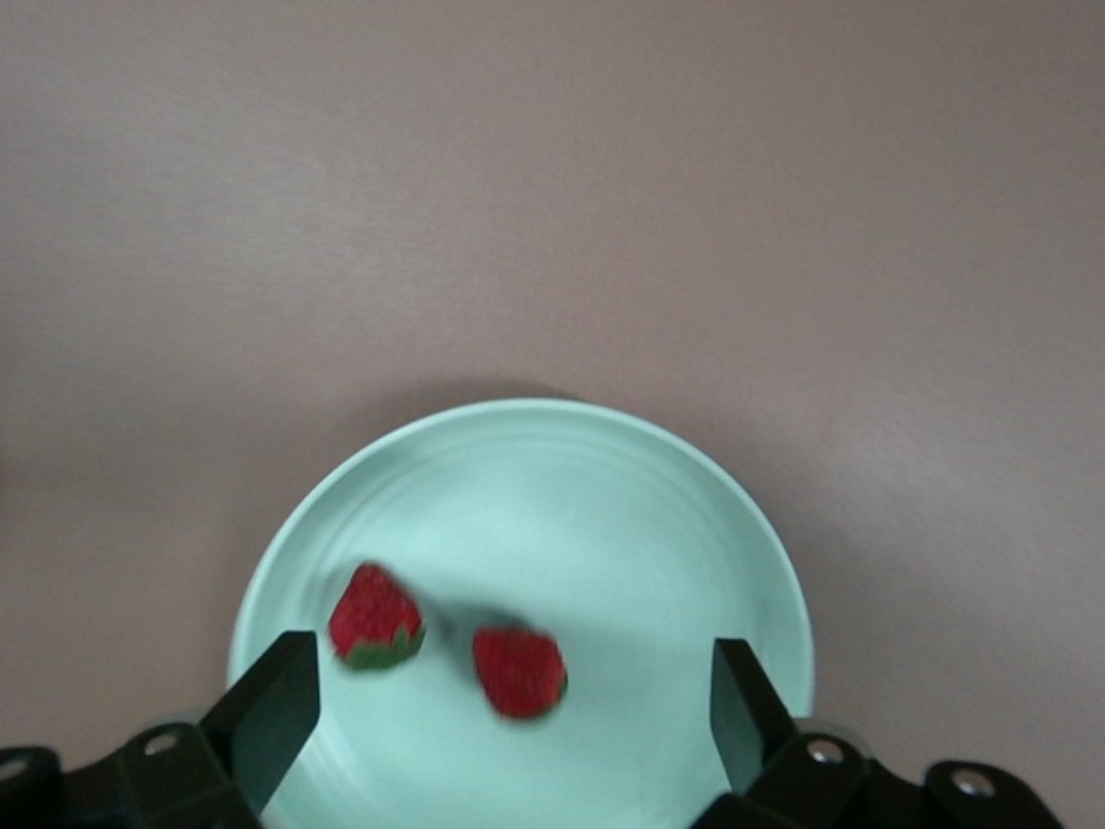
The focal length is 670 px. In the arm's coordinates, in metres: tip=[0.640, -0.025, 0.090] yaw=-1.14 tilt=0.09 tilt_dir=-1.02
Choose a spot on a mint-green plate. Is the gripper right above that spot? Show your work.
Mint-green plate: at (565, 517)
Spot straight below the gripper: (510, 574)
Offset right in the image ≈ 0.021 m
Offset up in the image ≈ 0.021 m
Image right, in the arm's axes = (cos(yaw), sin(yaw)) = (cos(-1.14), sin(-1.14)) = (0.418, -0.909)
Image up, in the arm's axes = (-sin(yaw), cos(yaw)) = (0.909, 0.418)
Move = offset right × image right + offset up × image up = 0.021 × (0.418, -0.909) + 0.021 × (0.909, 0.418) = (0.028, -0.010) m
Target = tip + move = (0.640, -0.025) + (0.028, -0.010) = (0.668, -0.035) m
Length of the move = √(0.028² + (-0.010)²) = 0.030 m
Lined up (within 0.02 m)? 0.030 ≥ 0.02, so no
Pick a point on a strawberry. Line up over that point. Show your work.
Strawberry: at (377, 631)
Spot straight below the gripper: (510, 574)
Offset right in the image ≈ -0.044 m
Offset up in the image ≈ -0.009 m
Image right, in the arm's axes = (cos(yaw), sin(yaw)) = (cos(-1.14), sin(-1.14)) = (0.418, -0.909)
Image up, in the arm's axes = (-sin(yaw), cos(yaw)) = (0.909, 0.418)
Move = offset right × image right + offset up × image up = -0.044 × (0.418, -0.909) + (-0.009) × (0.909, 0.418) = (-0.027, 0.036) m
Target = tip + move = (0.640, -0.025) + (-0.027, 0.036) = (0.613, 0.011) m
Length of the move = √((-0.027)² + 0.036²) = 0.045 m
Already lined up (within 0.02 m)? 0.045 ≥ 0.02, so no
